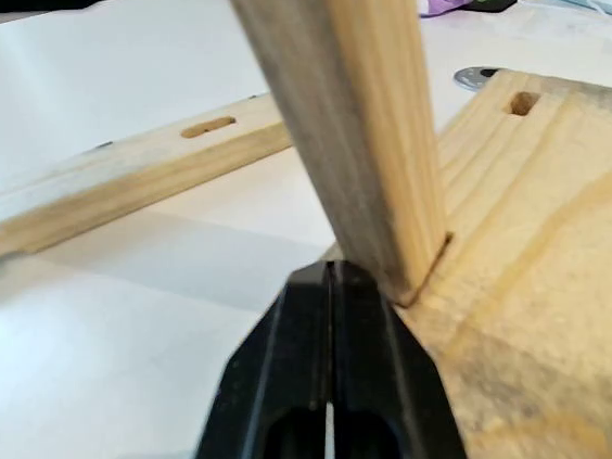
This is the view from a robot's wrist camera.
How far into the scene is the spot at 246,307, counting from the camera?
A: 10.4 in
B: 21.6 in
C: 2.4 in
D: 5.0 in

D

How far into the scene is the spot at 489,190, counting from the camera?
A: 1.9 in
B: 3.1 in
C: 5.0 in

C

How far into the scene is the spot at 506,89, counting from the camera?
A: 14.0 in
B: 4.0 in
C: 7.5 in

C

